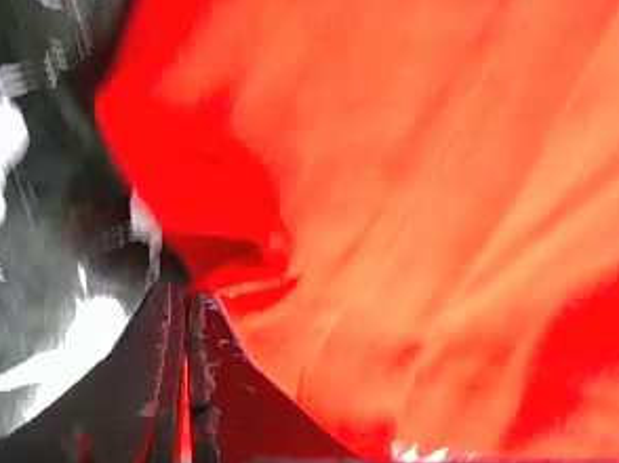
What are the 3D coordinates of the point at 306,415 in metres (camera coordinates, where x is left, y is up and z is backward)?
(0.001, -0.020, -0.091)

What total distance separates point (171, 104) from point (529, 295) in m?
0.12

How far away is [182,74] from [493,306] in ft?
0.38

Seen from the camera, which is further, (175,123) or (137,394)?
(175,123)

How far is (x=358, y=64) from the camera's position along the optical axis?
0.16 m

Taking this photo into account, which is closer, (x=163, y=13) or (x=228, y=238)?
(x=163, y=13)

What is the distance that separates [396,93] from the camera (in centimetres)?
16.4

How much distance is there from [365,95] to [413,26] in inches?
0.62

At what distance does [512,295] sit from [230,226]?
0.09 metres

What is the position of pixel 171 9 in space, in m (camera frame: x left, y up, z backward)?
(0.023, 0.036, -0.131)

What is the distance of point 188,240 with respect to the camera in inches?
6.29

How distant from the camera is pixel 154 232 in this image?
0.16m

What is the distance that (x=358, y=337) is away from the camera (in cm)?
20.6

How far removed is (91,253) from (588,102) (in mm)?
113

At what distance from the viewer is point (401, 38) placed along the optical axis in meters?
0.16

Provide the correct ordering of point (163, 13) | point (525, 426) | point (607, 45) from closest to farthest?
point (163, 13) → point (607, 45) → point (525, 426)

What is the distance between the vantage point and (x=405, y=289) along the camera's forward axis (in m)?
0.20

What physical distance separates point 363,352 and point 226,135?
8.2 cm

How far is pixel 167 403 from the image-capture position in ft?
0.30

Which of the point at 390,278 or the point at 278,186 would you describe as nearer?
the point at 278,186

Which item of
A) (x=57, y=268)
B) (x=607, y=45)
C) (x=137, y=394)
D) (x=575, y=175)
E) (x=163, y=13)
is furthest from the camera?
(x=575, y=175)

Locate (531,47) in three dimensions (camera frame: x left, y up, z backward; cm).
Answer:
(-4.4, 3.7, -17.1)

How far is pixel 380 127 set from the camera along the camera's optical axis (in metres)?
0.17
